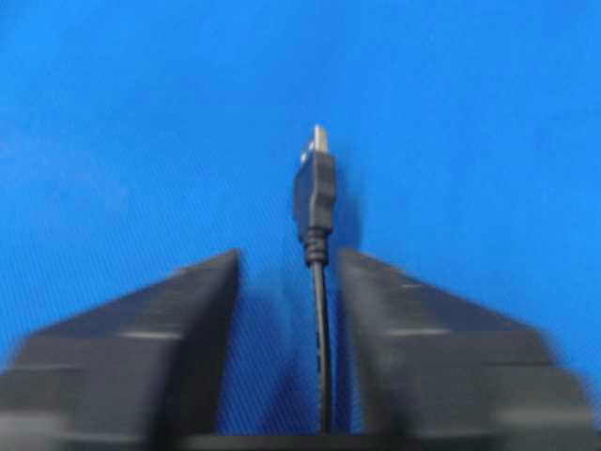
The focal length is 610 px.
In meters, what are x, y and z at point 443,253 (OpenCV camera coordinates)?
(0.043, 0.006, 0.180)

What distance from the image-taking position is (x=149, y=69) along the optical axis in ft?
0.726

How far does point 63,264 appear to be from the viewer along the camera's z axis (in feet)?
0.586

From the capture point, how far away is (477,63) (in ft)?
0.727

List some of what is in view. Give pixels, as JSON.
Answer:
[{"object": "limp wire", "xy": [321, 318]}]

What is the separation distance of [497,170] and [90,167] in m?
0.131

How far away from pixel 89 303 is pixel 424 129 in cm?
12.0

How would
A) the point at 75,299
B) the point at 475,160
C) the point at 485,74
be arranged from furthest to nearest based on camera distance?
1. the point at 485,74
2. the point at 475,160
3. the point at 75,299

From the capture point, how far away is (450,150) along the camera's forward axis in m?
0.200

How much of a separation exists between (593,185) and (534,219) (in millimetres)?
25

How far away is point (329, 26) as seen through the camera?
23.3 centimetres

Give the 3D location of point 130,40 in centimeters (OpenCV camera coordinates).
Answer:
(-6.3, -7.3, 22.9)

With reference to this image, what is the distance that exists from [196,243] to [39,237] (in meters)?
0.047

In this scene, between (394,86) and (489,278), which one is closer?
(489,278)

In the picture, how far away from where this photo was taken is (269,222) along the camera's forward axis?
186 mm

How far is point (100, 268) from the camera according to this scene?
17.8 centimetres

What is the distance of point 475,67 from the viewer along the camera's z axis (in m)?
0.220
